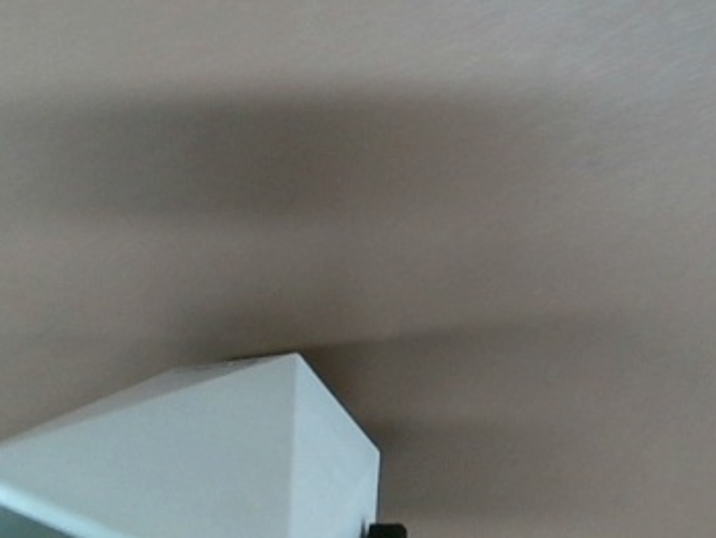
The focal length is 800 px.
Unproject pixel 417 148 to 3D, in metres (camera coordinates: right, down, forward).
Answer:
(0.015, -0.029, 0.194)

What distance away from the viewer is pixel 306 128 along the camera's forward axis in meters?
0.196

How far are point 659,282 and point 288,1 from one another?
0.372ft

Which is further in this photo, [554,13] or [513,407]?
[513,407]

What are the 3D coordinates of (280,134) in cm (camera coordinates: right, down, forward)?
(-1.9, -3.3, 19.7)

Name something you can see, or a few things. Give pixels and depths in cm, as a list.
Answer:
- cup (158, 502): 11.8 cm

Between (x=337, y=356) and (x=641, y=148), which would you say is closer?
(x=641, y=148)

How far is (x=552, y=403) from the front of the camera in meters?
0.203

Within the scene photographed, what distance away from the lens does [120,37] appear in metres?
0.197

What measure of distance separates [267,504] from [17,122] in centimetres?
13.0

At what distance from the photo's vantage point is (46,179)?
0.207 meters

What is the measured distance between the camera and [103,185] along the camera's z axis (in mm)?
206

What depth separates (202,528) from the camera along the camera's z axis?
0.372ft

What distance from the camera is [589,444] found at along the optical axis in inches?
8.04

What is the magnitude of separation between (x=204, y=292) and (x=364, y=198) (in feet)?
0.160

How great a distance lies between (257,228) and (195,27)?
5.1 centimetres

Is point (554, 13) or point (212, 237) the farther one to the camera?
point (212, 237)

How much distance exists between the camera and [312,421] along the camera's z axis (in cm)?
17.0
